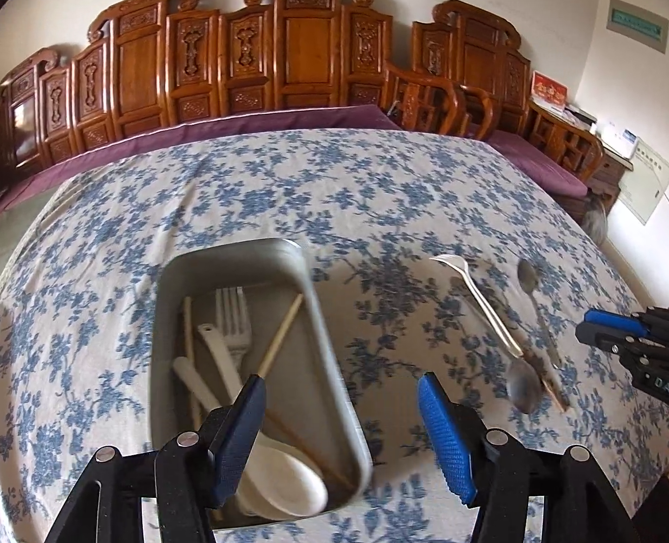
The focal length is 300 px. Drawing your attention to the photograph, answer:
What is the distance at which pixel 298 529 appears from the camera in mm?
142

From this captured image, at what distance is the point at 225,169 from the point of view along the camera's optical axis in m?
0.457

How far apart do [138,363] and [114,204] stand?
0.320 meters

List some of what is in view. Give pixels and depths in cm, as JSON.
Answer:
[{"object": "table", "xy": [294, 191], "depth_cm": 41.2}, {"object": "grey rectangular tray", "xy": [334, 361], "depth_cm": 17.7}, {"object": "white plastic utensil", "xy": [476, 298], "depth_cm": 29.3}, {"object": "white fork", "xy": [233, 323], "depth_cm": 23.8}, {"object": "metal spoon", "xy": [523, 387], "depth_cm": 21.3}]

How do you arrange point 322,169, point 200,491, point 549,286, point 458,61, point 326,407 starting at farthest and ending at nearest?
point 458,61 → point 322,169 → point 549,286 → point 326,407 → point 200,491

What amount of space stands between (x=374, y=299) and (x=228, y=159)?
0.380m

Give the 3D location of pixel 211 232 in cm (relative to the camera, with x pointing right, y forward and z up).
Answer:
(-14.7, 33.9, 4.9)

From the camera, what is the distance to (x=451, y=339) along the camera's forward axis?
0.257 meters

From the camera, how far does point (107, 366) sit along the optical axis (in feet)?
0.685

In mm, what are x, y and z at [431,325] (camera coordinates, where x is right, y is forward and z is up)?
(90, 266, -49)

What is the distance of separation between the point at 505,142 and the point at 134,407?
138.1 centimetres

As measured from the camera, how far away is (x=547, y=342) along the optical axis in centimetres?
25.8

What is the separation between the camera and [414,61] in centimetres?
106.8

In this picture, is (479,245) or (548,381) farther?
(479,245)

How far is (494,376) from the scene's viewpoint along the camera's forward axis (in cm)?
23.0

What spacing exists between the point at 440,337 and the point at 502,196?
355mm

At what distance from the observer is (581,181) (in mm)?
963

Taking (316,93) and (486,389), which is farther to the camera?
(316,93)
